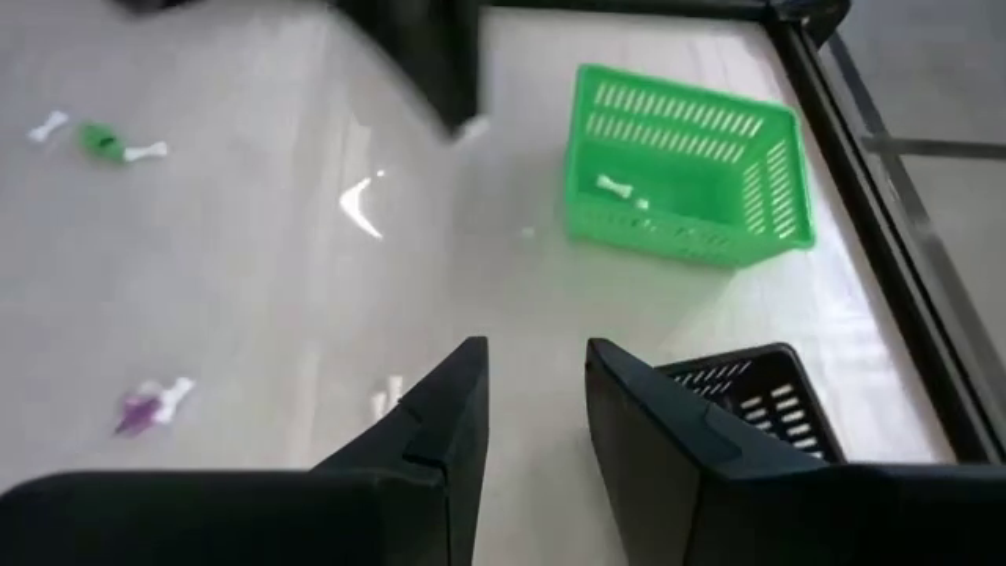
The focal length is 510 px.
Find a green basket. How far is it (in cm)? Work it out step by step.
Pixel: (686, 175)
Endpoints: (675, 255), (710, 91)
Size in the image = √((710 − 675)² + (255 − 91)²) = 168 px
True size ≈ 11.4 cm
Distance from the camera = focal length × true size / size in the image = 510 × 11.4 / 168 = 34.6 cm
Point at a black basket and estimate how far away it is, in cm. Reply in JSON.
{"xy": [752, 379], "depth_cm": 27.7}
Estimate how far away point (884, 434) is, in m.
0.306
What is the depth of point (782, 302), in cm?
33.9
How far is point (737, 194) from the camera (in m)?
0.370
